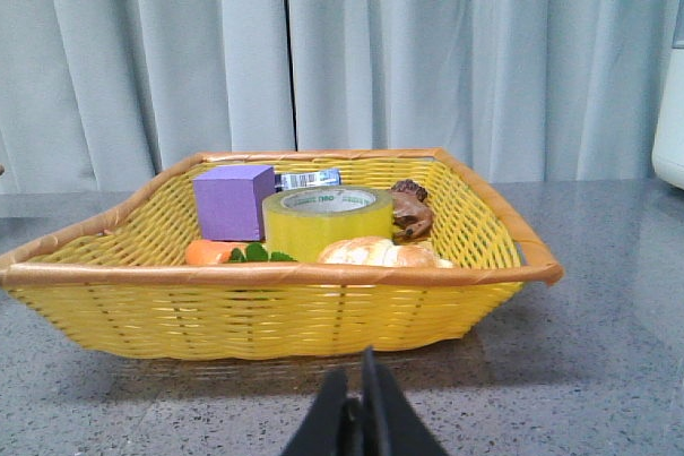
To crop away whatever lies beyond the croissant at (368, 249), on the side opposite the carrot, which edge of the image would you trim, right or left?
right

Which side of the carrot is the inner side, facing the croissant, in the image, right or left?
right

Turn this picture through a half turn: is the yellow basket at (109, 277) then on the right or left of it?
right

